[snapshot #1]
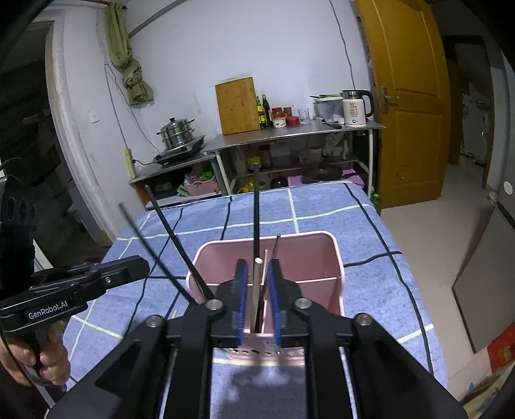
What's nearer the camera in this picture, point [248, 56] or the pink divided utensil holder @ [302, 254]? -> pink divided utensil holder @ [302, 254]
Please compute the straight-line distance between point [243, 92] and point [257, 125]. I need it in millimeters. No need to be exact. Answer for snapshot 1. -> 286
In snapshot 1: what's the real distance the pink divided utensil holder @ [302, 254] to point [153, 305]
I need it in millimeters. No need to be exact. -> 304
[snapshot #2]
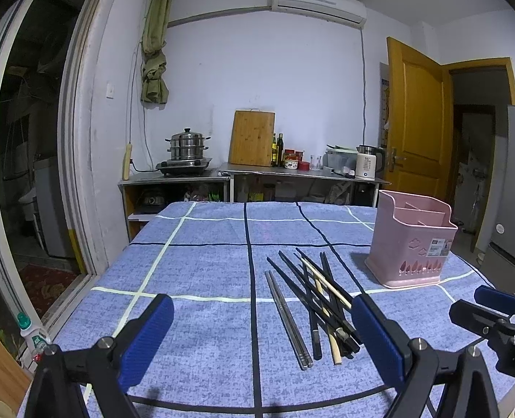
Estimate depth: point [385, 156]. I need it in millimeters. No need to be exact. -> 1376
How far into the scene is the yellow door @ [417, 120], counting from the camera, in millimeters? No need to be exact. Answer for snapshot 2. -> 1374
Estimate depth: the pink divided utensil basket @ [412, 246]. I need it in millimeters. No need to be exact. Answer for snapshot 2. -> 279
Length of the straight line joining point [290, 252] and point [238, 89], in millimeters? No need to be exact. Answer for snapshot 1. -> 1484
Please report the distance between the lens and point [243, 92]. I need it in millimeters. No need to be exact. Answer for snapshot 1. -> 1294
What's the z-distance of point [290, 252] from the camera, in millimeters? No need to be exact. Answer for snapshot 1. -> 214
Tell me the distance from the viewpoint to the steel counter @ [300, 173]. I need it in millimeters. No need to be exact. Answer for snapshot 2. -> 1440
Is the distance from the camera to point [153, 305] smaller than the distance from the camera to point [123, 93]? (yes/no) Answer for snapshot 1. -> yes
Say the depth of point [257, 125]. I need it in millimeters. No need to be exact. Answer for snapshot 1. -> 1402
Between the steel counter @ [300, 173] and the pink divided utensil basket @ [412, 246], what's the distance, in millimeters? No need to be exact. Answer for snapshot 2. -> 1196
